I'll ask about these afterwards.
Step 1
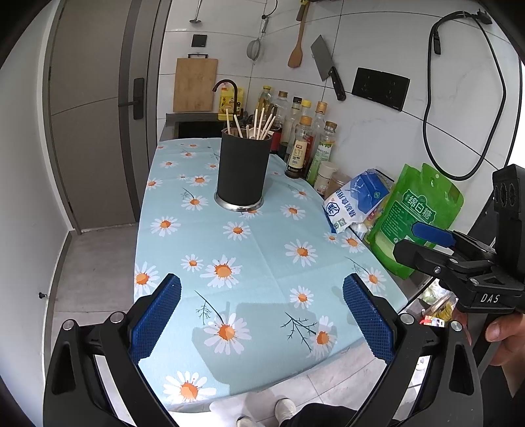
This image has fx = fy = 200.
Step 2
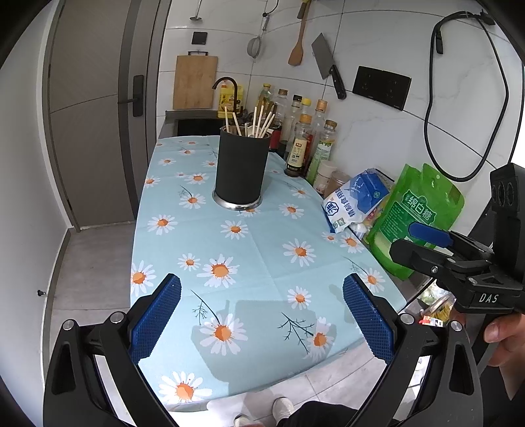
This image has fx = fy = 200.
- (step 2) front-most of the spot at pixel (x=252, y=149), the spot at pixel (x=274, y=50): spot at pixel (x=252, y=149)
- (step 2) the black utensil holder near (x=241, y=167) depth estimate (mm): 393
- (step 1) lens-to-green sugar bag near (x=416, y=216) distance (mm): 324
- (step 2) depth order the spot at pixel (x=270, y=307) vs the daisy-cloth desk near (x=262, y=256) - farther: daisy-cloth desk near (x=262, y=256)
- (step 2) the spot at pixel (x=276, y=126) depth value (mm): 720
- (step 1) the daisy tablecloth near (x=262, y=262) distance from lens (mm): 346
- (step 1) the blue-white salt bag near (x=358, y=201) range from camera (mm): 447
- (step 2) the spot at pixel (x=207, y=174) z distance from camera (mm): 552
